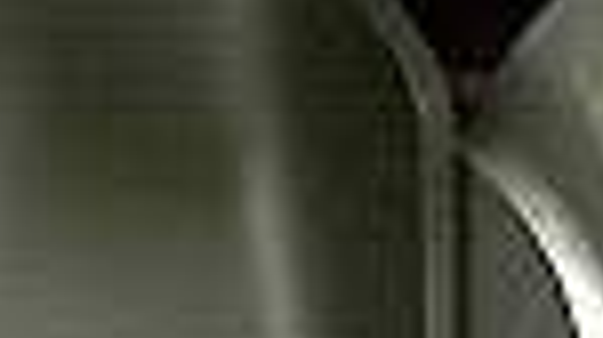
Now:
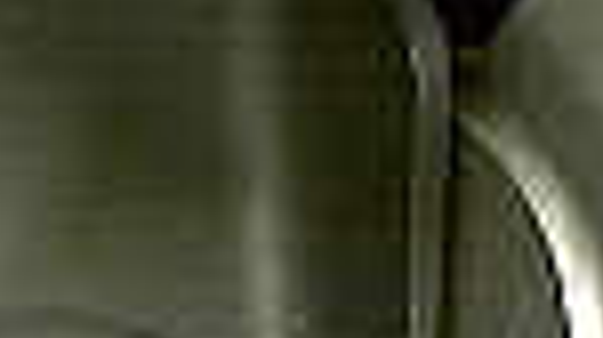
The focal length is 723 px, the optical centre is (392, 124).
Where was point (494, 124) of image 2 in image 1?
[495, 156]
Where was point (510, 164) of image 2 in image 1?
[514, 198]
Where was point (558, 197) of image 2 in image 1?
[566, 229]
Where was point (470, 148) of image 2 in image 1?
[475, 185]
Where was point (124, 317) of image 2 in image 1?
out of view
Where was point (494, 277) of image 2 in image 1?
[504, 305]
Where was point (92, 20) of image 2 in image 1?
[90, 83]
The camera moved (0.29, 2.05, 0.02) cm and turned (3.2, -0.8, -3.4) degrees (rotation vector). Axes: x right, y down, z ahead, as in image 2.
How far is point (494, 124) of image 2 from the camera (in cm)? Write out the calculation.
Same point in image 1: (495, 156)
Lens distortion: small
Corrected for the turn = (495, 156) rotated by (-3.2, 0.8, 3.4) degrees = (502, 203)
Disparity in y = 203 − 124 = 79 px
Pixels from centre = 203 − 124 = 79 px
Depth = (focal length × move down − pixels from centre × move ahead) ÷ disparity = (723 × 2.05 − 79 × 0.02) ÷ 79 = (1482.15 − 1.58) ÷ 79 = 1480.57 ÷ 79 = 18.7 cm
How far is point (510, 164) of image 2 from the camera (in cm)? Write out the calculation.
Same point in image 1: (514, 198)
Lens distortion: small
Corrected for the turn = (514, 198) rotated by (-3.2, 0.8, 3.4) degrees = (520, 247)
Disparity in y = 247 − 164 = 83 px
Pixels from centre = 247 − 124 = 123 px
Depth = (focal length × move down − pixels from centre × move ahead) ÷ disparity = (723 × 2.05 − 123 × 0.02) ÷ 83 = (1482.15 − 2.46) ÷ 83 = 1479.69 ÷ 83 = 17.8 cm
